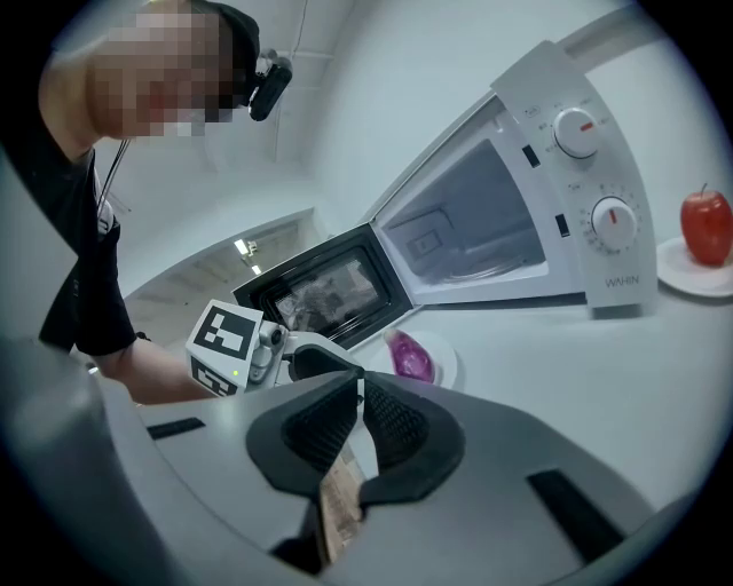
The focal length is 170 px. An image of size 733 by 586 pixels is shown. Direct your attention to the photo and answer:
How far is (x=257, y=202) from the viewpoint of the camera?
2046 millimetres

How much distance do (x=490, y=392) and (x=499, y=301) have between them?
182 mm

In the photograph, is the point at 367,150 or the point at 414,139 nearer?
the point at 414,139

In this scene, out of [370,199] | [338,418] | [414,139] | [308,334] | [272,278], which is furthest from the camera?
[370,199]

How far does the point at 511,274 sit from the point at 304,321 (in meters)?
0.40

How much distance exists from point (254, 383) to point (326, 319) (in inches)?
9.39

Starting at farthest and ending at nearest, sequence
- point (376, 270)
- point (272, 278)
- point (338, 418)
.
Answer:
point (376, 270) → point (272, 278) → point (338, 418)

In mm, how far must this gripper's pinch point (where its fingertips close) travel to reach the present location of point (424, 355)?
110

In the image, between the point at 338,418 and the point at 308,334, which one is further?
the point at 308,334

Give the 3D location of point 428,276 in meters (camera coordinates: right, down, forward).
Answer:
(0.167, -0.037, 0.424)

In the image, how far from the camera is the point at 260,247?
3.85 meters

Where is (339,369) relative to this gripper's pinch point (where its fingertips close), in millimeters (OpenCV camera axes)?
(-23, 47, 102)

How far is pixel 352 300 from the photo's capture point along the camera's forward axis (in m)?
0.40

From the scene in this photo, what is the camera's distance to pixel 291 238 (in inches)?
162.29

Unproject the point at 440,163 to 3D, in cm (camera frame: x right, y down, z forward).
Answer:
(10.7, -17.8, 19.6)

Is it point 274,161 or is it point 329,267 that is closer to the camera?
point 329,267

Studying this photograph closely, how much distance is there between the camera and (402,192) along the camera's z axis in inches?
11.12

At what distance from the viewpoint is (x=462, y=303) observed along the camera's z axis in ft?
1.06

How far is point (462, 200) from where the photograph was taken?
413 mm

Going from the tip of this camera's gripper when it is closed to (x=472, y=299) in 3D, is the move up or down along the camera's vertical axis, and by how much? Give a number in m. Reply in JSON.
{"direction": "up", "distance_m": 0.039}

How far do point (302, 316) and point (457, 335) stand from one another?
1.013 ft

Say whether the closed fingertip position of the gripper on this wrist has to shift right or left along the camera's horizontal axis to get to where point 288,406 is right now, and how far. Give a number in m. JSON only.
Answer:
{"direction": "left", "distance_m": 0.023}

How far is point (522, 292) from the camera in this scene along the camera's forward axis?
7.44 inches

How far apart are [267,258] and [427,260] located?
485.6 cm

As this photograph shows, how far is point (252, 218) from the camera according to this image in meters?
2.01

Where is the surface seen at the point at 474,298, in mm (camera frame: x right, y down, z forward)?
(190, 12, 266)

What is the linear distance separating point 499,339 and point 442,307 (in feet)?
0.60
